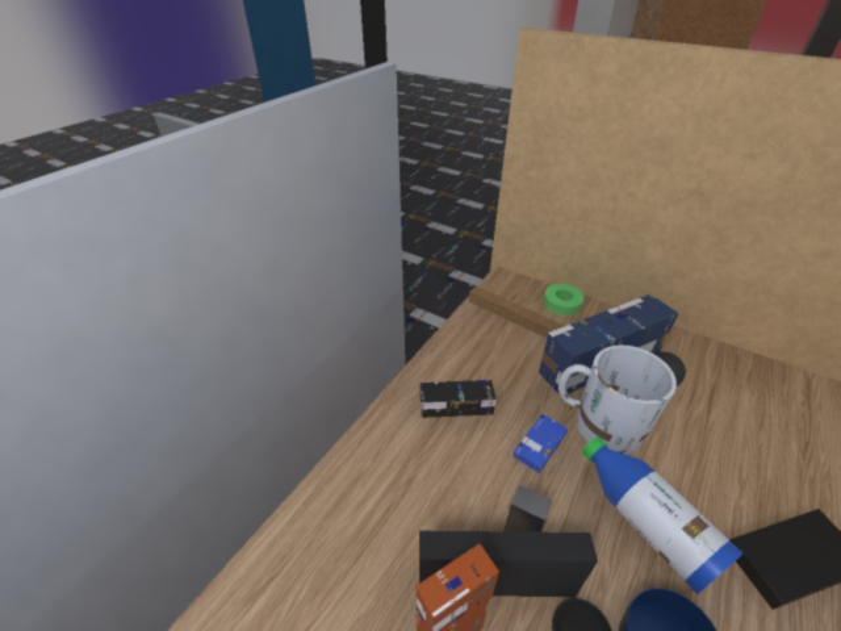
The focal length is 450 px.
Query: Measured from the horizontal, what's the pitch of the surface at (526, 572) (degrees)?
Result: Roughly 90°
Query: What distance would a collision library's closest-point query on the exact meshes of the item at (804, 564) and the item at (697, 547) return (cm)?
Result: Roughly 1.8 centimeters
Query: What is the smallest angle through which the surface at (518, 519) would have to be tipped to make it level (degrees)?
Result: Roughly 90°
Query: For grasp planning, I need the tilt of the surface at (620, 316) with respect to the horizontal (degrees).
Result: Roughly 0°
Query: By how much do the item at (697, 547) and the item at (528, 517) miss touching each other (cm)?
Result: Roughly 8.7 centimeters
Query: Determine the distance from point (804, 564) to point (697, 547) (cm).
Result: Roughly 13.4 centimeters
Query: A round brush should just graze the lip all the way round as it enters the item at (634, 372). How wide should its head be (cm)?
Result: Roughly 8.8 centimeters
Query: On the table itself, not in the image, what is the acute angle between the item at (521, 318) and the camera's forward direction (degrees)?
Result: Roughly 52°
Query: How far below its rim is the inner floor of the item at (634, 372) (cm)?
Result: Roughly 10.7 centimeters
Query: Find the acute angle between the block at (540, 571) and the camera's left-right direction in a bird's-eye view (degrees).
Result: Roughly 1°
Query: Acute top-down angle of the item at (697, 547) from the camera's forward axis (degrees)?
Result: Roughly 31°
